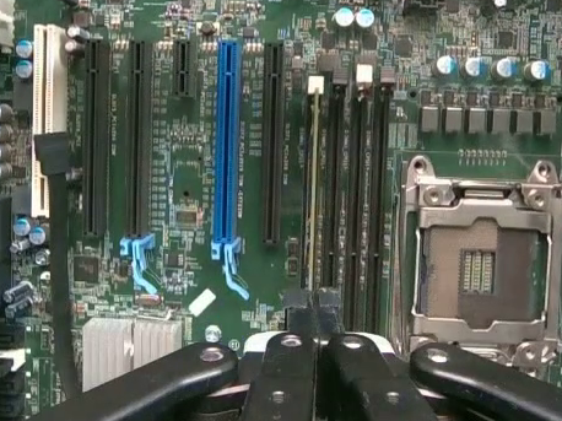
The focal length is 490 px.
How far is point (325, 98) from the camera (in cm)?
21.9
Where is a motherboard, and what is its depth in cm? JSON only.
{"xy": [285, 123], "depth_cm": 22.3}
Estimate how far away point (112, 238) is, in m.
0.229
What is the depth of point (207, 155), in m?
0.226
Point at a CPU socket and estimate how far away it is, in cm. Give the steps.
Position in the image: (490, 237)
Edges: (415, 260), (561, 265)
Size in the image = sqrt((561 - 415)**2 + (265 - 260)**2) = 146 px
Real size ~ 6.7 cm
Depth = focal length * real size / size in the image = 490 * 6.7 / 146 = 22.5 cm
